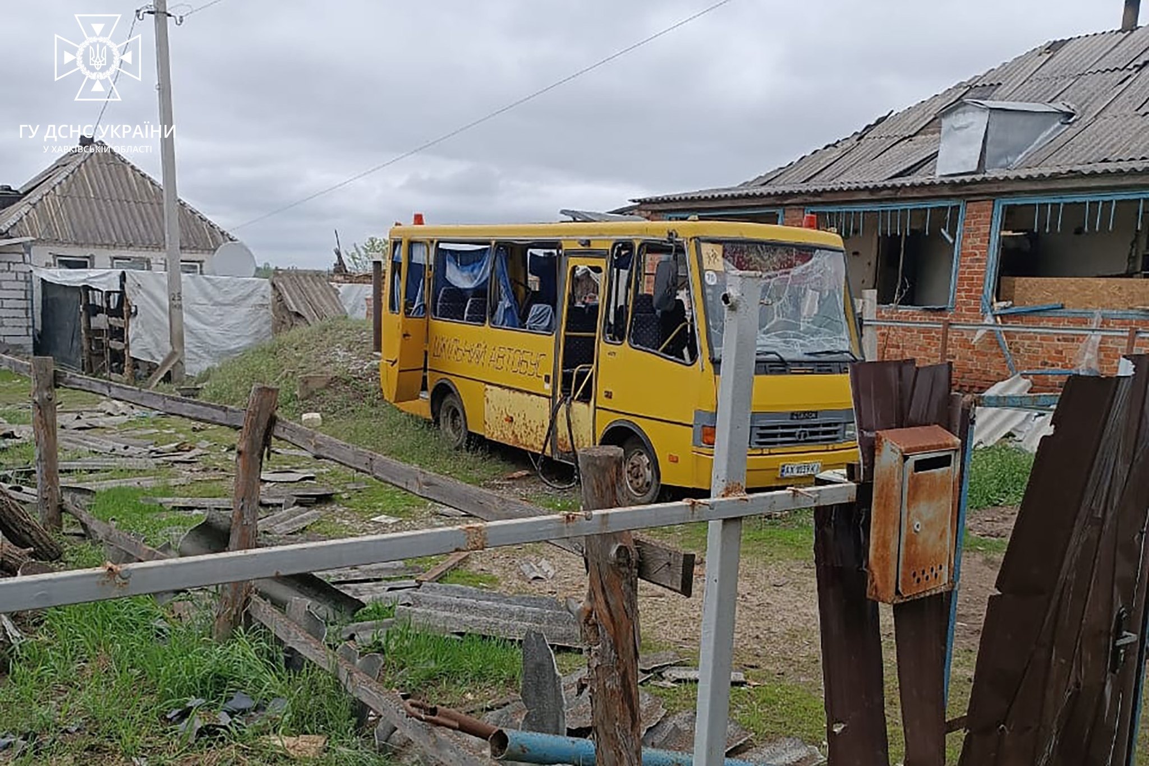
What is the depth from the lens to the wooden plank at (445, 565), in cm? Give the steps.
Edge pixels: (422, 581), (467, 552)
Actual span across the line of sight ~ 37.4 cm
Apparent span = sqrt((467 - 422)**2 + (581 - 552)**2) = 54 px
Focal length ~ 890 px
Distance from the camera = focal length * actual span / apparent span = 890 * 37.4 / 54 = 616.4 cm
